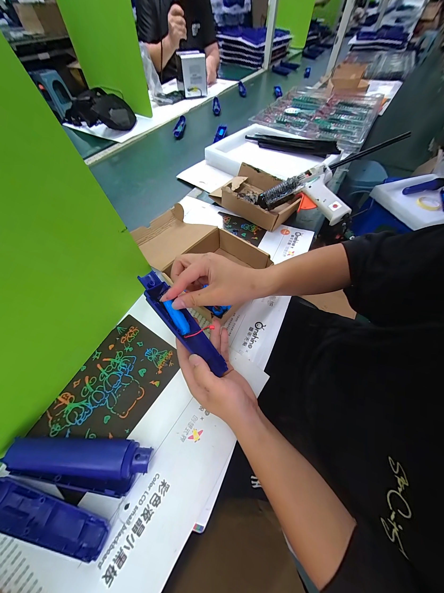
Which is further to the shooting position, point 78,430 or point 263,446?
point 78,430

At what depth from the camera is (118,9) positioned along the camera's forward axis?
0.577 meters

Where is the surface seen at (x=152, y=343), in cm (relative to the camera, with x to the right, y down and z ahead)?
(-12.1, 8.1, 33.5)

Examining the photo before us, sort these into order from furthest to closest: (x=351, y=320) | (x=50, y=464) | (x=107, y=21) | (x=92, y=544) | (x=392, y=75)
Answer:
(x=392, y=75), (x=107, y=21), (x=351, y=320), (x=50, y=464), (x=92, y=544)

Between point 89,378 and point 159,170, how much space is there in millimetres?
647

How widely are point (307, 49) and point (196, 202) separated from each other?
1755 mm

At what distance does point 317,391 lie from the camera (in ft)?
1.298

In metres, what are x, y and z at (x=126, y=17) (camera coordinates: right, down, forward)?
(-0.293, -0.857, 0.591)

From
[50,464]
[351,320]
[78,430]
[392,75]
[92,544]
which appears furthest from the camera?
[392,75]

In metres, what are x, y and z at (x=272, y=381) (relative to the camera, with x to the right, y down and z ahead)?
(0.110, 0.185, 0.421)

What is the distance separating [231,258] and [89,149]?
795 millimetres

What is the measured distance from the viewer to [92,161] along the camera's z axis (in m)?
0.660

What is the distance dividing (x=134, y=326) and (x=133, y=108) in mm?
986

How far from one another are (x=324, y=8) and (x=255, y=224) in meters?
2.059

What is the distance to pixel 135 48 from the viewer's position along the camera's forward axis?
0.657 metres

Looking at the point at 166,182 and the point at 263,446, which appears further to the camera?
the point at 166,182

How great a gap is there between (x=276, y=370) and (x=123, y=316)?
33.9cm

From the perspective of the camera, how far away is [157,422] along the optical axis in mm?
274

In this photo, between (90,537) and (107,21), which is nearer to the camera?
(90,537)

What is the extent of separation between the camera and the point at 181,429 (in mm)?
267

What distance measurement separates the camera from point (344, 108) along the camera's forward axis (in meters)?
0.772

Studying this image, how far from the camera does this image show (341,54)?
1.063 metres

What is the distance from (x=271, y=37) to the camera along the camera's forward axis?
1116 millimetres
